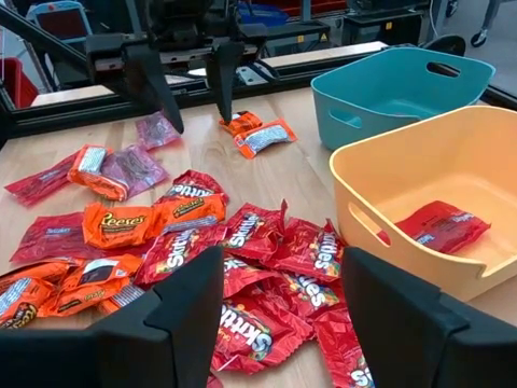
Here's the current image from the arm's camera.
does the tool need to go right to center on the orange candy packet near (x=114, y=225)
nope
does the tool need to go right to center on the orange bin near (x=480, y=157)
yep
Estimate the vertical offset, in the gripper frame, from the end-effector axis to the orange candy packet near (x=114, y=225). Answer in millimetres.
Move the gripper 92 mm down.
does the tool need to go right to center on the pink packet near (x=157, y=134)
nope
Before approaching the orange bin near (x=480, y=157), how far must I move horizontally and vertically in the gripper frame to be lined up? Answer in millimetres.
You'd move 226 mm right and 34 mm down.
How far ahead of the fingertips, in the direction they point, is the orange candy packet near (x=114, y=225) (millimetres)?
Roughly 214 mm ahead of the tips.
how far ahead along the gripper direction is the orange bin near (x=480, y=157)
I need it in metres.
About 0.255 m along the axis.
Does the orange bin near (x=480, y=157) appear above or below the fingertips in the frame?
In the frame, the orange bin near (x=480, y=157) is above the fingertips.
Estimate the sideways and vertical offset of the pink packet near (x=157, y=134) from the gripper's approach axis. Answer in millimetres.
Move 150 mm left and 40 mm down.
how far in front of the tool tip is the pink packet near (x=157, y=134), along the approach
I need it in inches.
16.5 in from the fingertips.
